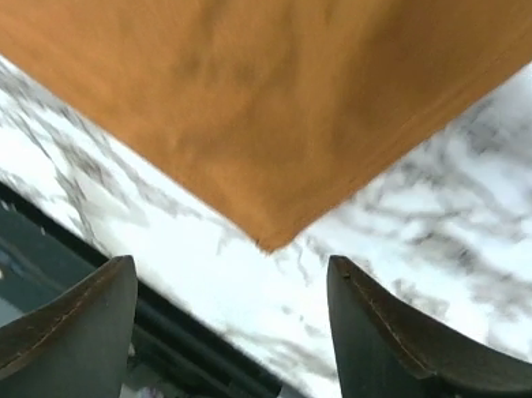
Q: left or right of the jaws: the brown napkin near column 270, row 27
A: right
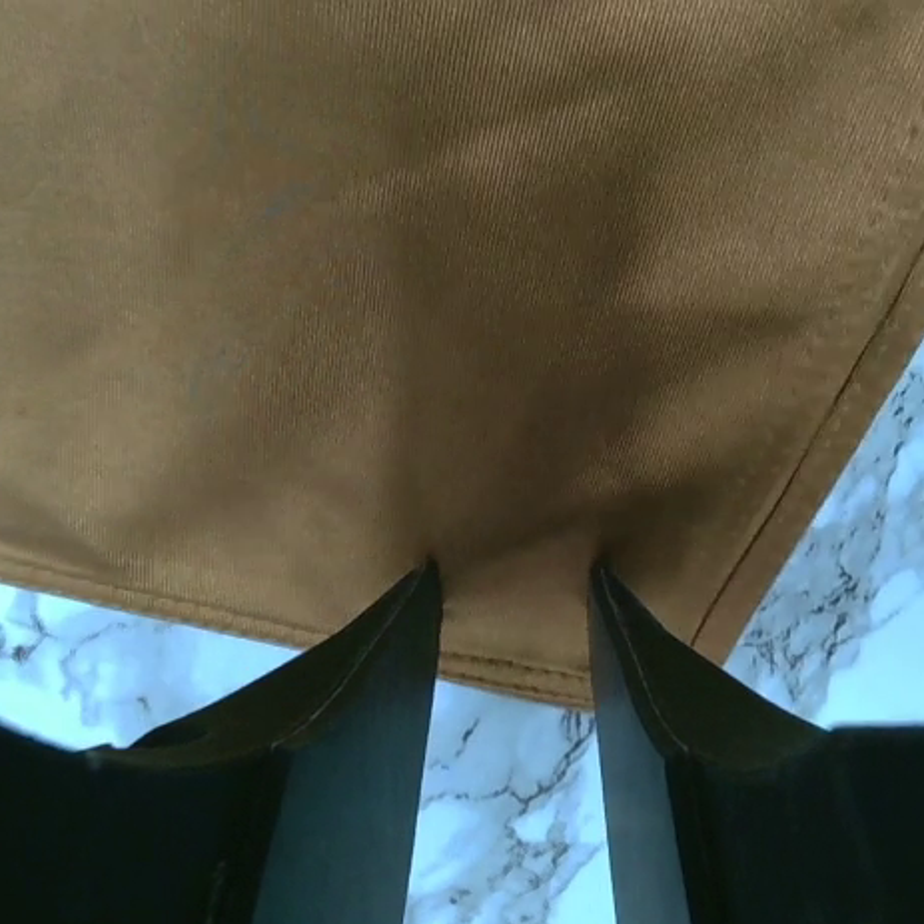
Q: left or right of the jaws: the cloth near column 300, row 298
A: left
